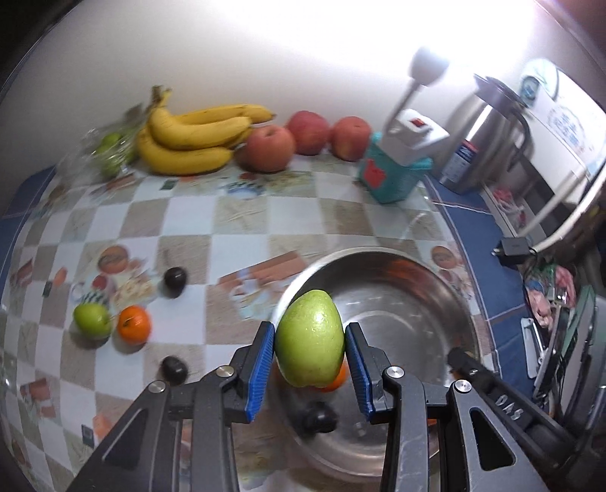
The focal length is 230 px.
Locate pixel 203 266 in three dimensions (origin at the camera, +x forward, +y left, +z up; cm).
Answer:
(23.1, 11.0, 0.0)

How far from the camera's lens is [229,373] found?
0.076m

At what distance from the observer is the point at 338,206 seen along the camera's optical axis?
1.006 feet

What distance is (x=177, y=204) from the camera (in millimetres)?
261

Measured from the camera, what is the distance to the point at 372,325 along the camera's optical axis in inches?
9.18

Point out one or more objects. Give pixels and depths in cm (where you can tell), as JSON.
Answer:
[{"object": "large green pear-shaped fruit", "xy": [310, 336], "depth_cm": 10.7}, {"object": "green apple", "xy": [91, 321]}, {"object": "teal box", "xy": [392, 178], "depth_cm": 28.6}, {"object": "steel bowl", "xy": [413, 280], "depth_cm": 25.0}]

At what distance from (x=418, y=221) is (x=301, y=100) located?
0.291 metres

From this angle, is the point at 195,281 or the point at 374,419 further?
the point at 195,281

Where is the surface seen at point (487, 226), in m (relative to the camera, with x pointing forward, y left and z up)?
(0.379, -0.382, 0.084)

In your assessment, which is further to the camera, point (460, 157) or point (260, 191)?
point (460, 157)

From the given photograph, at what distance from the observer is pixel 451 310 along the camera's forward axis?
23.3 cm

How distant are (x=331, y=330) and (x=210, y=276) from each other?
0.162 metres

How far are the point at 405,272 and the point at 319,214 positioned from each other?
12.9 centimetres

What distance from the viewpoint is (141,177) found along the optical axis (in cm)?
27.9

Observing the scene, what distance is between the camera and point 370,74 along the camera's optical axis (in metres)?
0.306

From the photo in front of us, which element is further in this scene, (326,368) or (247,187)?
(247,187)

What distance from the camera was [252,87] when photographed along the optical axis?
0.303 meters

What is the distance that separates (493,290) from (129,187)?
60.5 cm
